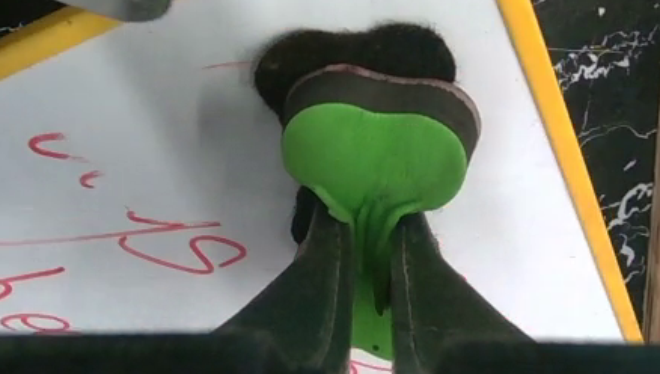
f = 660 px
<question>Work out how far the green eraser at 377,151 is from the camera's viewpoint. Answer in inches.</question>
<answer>4.6</answer>
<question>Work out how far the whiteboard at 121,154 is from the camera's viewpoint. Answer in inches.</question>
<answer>5.8</answer>
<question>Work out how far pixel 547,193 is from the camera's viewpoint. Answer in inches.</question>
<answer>6.1</answer>
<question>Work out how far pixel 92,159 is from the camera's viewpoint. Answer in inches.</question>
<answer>5.8</answer>
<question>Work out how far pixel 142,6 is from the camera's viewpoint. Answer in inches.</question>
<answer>3.3</answer>
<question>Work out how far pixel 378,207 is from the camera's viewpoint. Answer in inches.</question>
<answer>4.8</answer>
